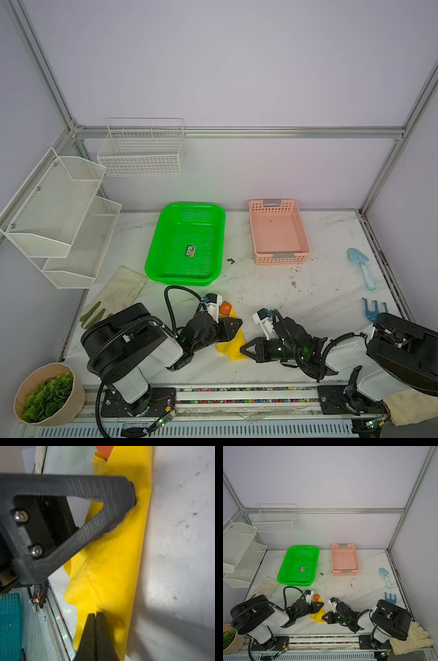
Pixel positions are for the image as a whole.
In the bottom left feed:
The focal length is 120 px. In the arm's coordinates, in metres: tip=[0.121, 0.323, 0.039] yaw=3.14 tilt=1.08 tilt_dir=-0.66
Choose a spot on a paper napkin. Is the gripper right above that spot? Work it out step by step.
Paper napkin: at (110, 576)
Going straight down, the gripper lands at: (113, 612)
Gap right in the image ≈ 0.016 m, after correcting for the viewing angle (in raw pixels, the point is left of the landing spot)
Gap up in the image ≈ 0.031 m
Image right, in the arm's axes = (cos(yaw), sin(yaw)) = (cos(3.14), sin(3.14)) = (-1.000, 0.002)
Image up, in the arm's axes = (-sin(yaw), cos(yaw)) = (-0.002, -1.000)
Move = gap right × image right + gap up × image up = 0.016 × (-1.000, 0.002) + 0.031 × (-0.002, -1.000) = (-0.016, -0.031) m
Target = tip + move = (0.121, 0.323) + (-0.016, -0.031) = (0.105, 0.292) m
Distance to move = √((-0.016)² + (-0.031)²) = 0.035 m
Lined up (within 0.02 m)? 0.035 ≥ 0.02, so no
